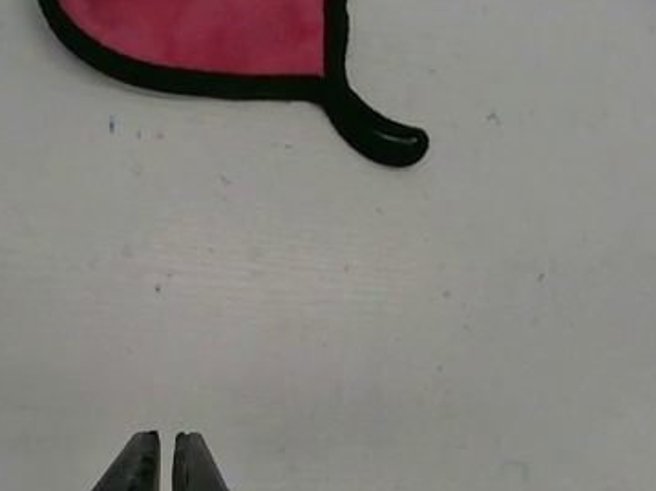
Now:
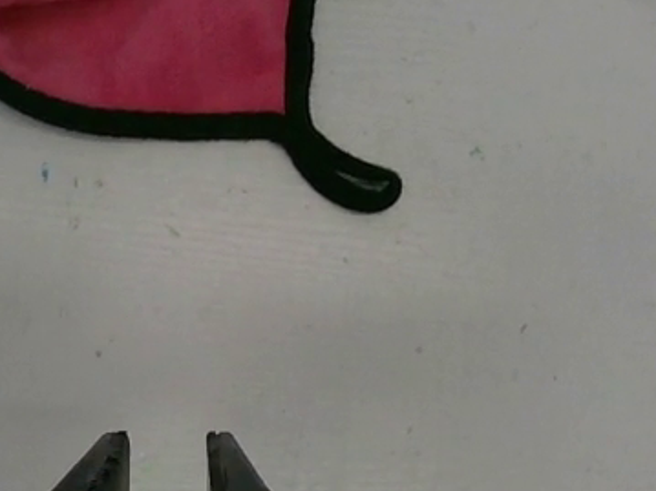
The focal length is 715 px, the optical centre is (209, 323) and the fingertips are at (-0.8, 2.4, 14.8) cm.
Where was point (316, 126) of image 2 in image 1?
[352, 88]
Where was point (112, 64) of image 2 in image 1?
[174, 29]
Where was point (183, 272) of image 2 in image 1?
[233, 218]
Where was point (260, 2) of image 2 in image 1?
out of view
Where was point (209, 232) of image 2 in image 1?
[256, 183]
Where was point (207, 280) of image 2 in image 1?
[255, 225]
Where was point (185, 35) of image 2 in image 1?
[237, 6]
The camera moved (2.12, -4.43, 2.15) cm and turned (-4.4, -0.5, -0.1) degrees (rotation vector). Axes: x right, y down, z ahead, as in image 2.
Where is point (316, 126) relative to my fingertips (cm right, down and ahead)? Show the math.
In image 1: (352, 88)
Lens distortion: small
Corrected for the turn = (352, 88) rotated by (4.4, 0.5, 0.1) degrees = (363, 25)
Disparity in y = 25 - 126 = -101 px
Pixels from centre = 25 - 323 = -298 px
Depth = (focal length * move down - pixels from centre * move ahead) / disparity = (715 * (-4.43) - (-298) * 2.15) / (-101) = (-3167.45 - (-640.7)) / (-101) = -2526.75 / (-101) = 25.0 cm
Right of the camera = (x - centre x) * depth / focal length = (316 - 209) * 25.0 / 715 = 3.7 cm
Down from the camera = (y - centre y) * depth / focal length = (126 - 323) * 25.0 / 715 = -6.9 cm
From the fingertips = (right, down, depth) - fingertips = (3.7, -6.9, 25.0) - (-0.8, 2.4, 14.8) = (4.5, -9.3, 10.2) cm
Between the fingers? no
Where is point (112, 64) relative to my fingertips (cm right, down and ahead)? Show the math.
In image 1: (174, 29)
Lens distortion: small
Corrected for the turn = (174, 29) rotated by (4.4, 0.5, 0.1) degrees = (180, -37)
Disparity in y = -37 - 64 = -101 px
Pixels from centre = -37 - 323 = -360 px
Depth = (focal length * move down - pixels from centre * move ahead) / disparity = (715 * (-4.43) - (-360) * 2.15) / (-101) = (-3167.45 - (-774)) / (-101) = -2393.45 / (-101) = 23.7 cm
Right of the camera = (x - centre x) * depth / focal length = (112 - 209) * 23.7 / 715 = -3.2 cm
Down from the camera = (y - centre y) * depth / focal length = (64 - 323) * 23.7 / 715 = -8.6 cm
From the fingertips = (right, down, depth) - fingertips = (-3.2, -8.6, 23.7) - (-0.8, 2.4, 14.8) = (-2.4, -11.0, 8.9) cm
Between the fingers? no
